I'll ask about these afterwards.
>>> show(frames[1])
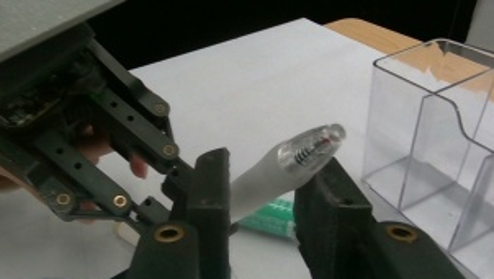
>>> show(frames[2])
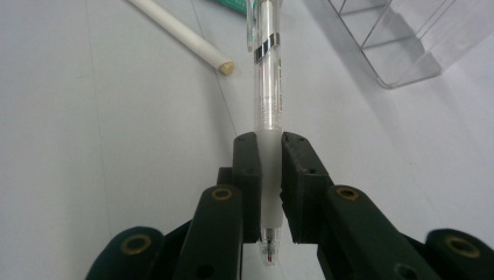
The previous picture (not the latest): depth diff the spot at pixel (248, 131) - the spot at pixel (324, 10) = -923 mm.
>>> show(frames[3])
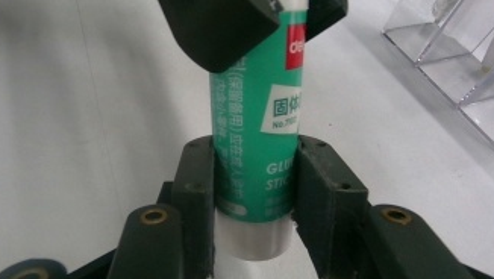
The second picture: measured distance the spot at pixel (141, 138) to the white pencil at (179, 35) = 90 mm.
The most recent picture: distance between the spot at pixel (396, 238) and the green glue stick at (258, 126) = 38 mm.
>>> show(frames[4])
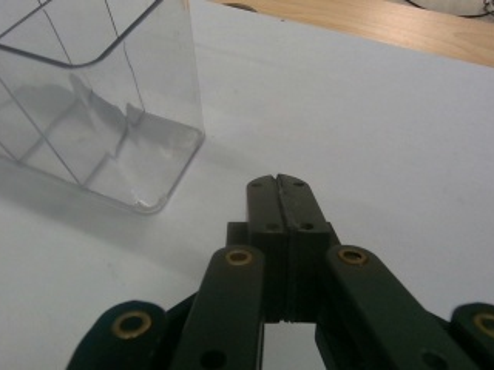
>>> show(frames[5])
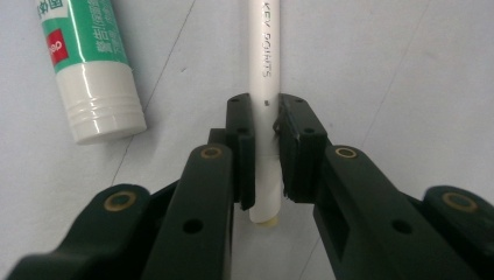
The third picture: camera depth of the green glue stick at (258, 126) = 82 mm.
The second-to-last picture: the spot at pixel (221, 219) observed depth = 163 mm.
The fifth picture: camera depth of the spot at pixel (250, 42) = 99 mm.
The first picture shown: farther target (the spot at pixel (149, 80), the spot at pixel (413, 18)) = The spot at pixel (413, 18).
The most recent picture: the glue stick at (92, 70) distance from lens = 86 mm.
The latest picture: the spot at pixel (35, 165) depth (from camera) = 112 mm.
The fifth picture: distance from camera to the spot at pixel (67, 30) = 85 mm.
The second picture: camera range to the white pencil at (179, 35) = 205 mm.
